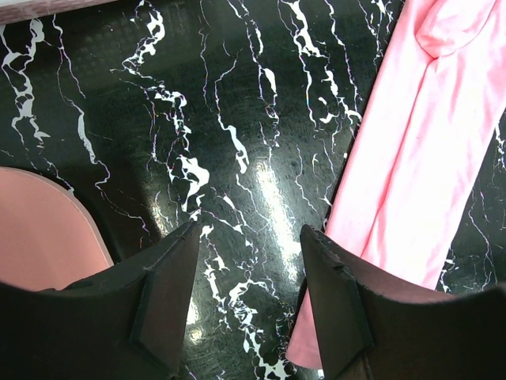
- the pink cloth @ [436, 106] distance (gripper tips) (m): 0.34
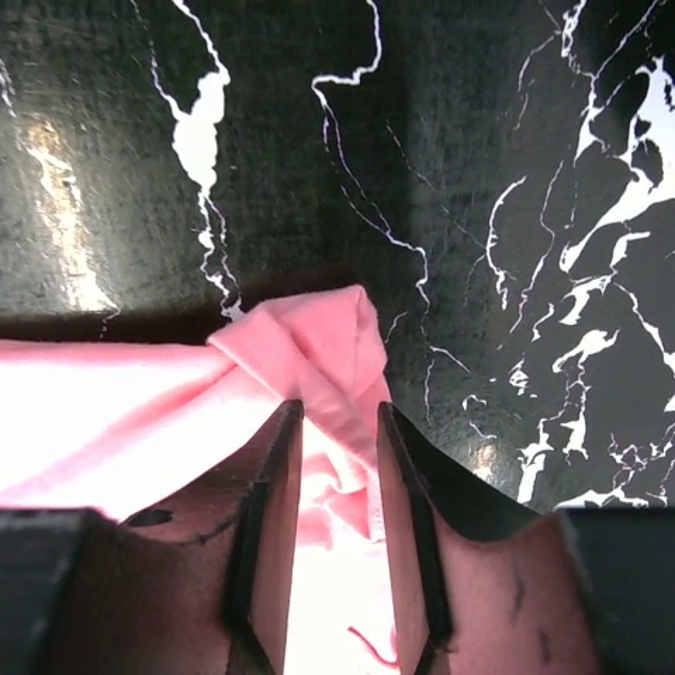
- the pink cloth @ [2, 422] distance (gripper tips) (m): 0.10
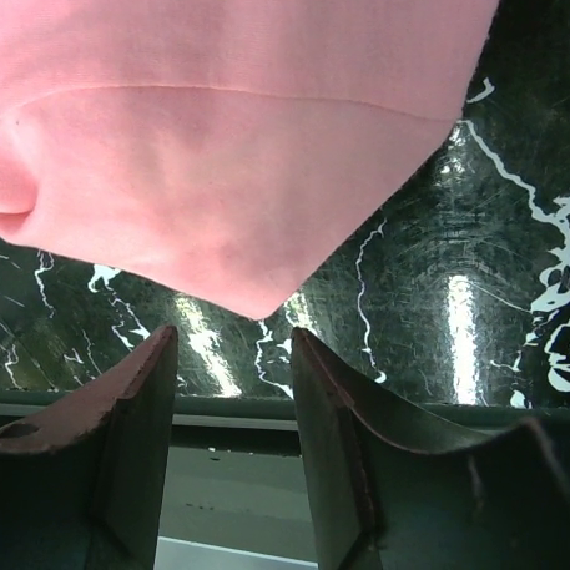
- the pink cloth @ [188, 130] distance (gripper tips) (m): 0.06
